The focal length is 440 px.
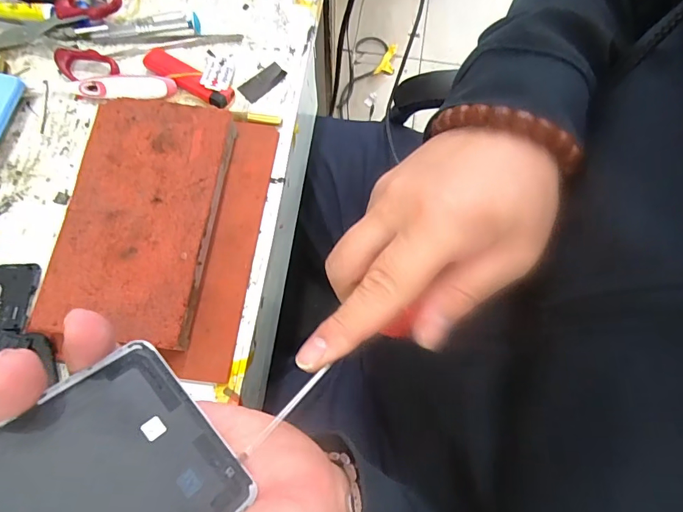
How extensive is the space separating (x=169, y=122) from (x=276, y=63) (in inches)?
4.46

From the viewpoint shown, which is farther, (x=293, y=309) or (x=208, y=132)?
(x=293, y=309)

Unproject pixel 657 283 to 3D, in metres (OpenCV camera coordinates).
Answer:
(0.115, 0.010, 0.160)

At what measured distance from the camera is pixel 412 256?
0.626ft

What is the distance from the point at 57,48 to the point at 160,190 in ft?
0.598

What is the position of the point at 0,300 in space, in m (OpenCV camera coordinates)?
(-0.245, 0.032, 0.317)

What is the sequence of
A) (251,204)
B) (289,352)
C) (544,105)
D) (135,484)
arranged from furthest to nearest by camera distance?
(289,352) > (251,204) > (544,105) > (135,484)

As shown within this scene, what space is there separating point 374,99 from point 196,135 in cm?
105.9

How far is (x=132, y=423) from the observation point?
15.4 centimetres

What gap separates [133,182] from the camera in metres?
0.314

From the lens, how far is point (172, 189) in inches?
12.29

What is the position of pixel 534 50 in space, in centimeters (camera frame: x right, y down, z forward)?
(10.8, -11.5, 24.7)

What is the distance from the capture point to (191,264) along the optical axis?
30.0 centimetres

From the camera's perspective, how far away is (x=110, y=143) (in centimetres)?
32.3

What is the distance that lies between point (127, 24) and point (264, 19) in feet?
0.390

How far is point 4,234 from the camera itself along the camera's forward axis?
13.37 inches

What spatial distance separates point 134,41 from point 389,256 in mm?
337

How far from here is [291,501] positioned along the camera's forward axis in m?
0.154

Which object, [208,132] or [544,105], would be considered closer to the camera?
[544,105]

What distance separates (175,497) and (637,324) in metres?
0.175

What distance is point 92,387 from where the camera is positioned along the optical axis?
155 mm

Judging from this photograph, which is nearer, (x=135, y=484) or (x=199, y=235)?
(x=135, y=484)

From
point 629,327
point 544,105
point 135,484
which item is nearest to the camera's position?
point 135,484
